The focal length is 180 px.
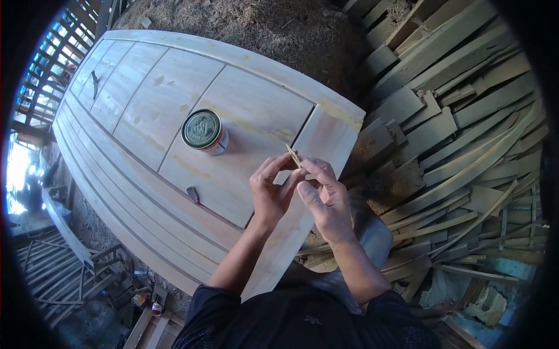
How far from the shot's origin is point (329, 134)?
0.538m

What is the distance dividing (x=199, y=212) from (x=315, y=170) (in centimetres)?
39.4

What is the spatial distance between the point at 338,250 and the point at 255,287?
37.2 centimetres

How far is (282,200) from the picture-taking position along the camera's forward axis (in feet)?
1.062

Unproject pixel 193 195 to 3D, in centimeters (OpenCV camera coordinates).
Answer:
(-27.2, 4.7, 49.7)

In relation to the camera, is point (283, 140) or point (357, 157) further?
point (357, 157)

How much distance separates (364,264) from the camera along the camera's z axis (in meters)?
0.285

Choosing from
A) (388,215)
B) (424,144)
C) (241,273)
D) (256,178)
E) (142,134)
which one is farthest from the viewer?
(388,215)

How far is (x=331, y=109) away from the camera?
1.793 feet

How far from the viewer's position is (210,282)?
0.339 metres

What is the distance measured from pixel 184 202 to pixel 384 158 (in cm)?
104.3

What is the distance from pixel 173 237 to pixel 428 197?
1378 millimetres

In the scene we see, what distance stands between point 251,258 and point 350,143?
17.75 inches

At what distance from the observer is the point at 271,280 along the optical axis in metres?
0.513

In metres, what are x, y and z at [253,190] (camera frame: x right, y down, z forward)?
(-0.052, 0.020, 0.325)

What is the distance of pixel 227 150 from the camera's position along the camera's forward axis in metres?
0.512

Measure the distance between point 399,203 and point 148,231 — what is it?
131.1cm

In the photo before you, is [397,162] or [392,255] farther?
[392,255]

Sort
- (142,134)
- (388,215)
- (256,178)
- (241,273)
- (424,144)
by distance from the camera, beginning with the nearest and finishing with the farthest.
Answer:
(256,178), (241,273), (142,134), (424,144), (388,215)

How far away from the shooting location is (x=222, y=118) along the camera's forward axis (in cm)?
51.3

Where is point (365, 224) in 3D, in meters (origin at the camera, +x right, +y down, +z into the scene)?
(0.362, 0.192, 0.700)

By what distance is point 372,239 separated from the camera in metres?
0.591
